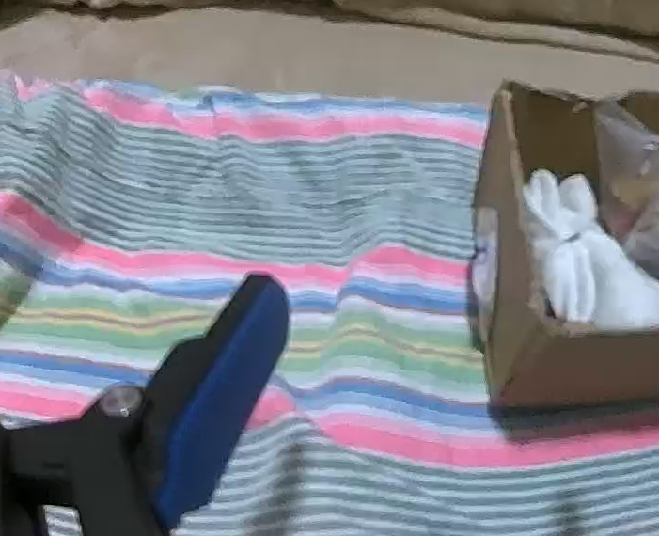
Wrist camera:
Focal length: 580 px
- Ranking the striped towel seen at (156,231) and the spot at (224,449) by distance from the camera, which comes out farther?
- For the striped towel seen at (156,231) versus the spot at (224,449), the deeper object is the striped towel seen at (156,231).
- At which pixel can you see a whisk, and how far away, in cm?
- I can't spot any whisk.
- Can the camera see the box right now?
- yes
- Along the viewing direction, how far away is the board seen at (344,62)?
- No board in view, so I can't say.
